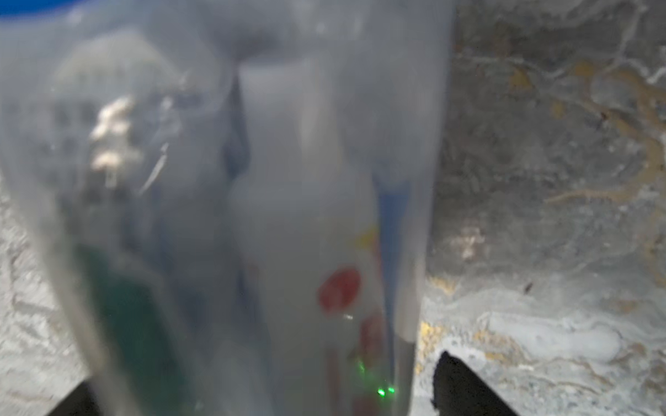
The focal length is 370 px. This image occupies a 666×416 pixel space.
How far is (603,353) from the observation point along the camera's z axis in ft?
0.441

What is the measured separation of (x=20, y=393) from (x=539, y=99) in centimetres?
23.2

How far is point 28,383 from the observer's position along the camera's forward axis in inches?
6.19

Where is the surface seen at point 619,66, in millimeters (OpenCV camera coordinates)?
(73, -35, 104)

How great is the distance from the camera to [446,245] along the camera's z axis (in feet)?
0.407

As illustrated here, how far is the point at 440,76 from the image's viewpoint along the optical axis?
106 mm

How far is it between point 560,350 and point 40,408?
0.213 metres

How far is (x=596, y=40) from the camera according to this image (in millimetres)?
102

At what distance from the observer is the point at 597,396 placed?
0.140 meters

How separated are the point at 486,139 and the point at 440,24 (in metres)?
0.033

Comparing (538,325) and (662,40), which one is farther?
(538,325)

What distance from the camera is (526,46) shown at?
0.103 meters

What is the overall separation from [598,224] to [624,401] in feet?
0.198

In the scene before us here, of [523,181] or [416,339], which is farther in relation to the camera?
[416,339]

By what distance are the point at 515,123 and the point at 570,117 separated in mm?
14

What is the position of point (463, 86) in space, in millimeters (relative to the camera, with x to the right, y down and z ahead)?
(36, -32, 107)

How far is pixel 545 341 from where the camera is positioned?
0.441 ft

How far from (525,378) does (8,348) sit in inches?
8.11

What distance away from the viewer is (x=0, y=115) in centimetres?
11.5

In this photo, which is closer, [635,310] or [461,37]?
[461,37]

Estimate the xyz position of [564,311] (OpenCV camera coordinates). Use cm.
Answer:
(7.1, 2.9, 13.0)
